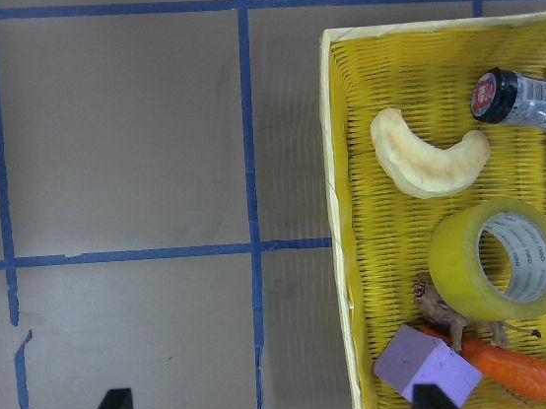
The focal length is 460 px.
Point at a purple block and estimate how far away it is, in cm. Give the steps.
Location: (416, 358)
Edge pixels: (407, 399), (446, 345)
Size in pixels = √((446 − 407)² + (399 − 345)²) = 67 px
Actual size ≈ 5.9 cm
Distance from the camera = focal length × actual size / size in pixels = 460 × 5.9 / 67 = 40.5 cm
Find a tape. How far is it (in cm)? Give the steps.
Location: (519, 226)
Edge pixels: (488, 201), (488, 319)
Size in pixels = 319 − 201 = 118 px
Actual size ≈ 10.5 cm
Distance from the camera = focal length × actual size / size in pixels = 460 × 10.5 / 118 = 40.9 cm
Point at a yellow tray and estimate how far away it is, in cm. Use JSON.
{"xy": [421, 68], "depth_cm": 44.0}
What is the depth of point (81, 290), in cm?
45.5
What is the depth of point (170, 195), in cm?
45.0
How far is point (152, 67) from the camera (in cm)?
43.8
